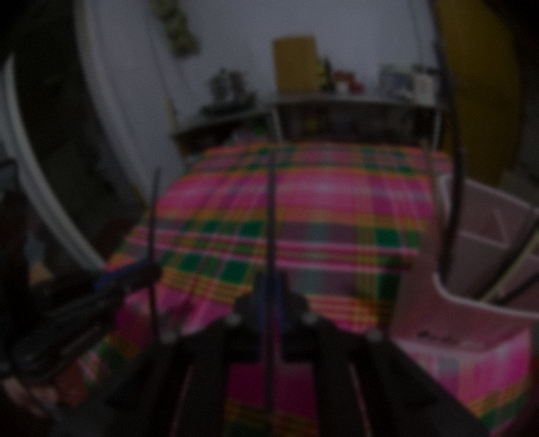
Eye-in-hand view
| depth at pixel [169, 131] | 121.4 cm |
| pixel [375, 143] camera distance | 115.7 cm |
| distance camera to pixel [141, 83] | 88.3 cm |
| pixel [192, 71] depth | 126.5 cm |
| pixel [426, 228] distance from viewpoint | 24.6 cm |
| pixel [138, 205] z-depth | 179.7 cm |
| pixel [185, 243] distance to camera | 33.0 cm |
